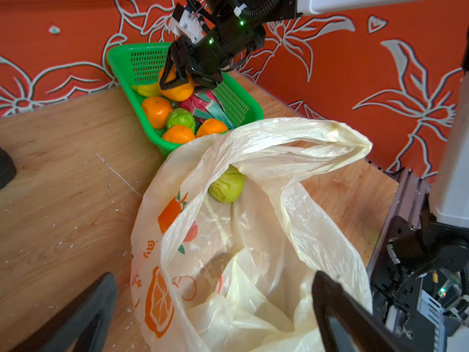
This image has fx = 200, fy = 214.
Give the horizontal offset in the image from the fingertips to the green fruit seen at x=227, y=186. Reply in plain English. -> It's 30 millimeters right.
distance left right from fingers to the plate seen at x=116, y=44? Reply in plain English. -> No plate in view, so I can't say.
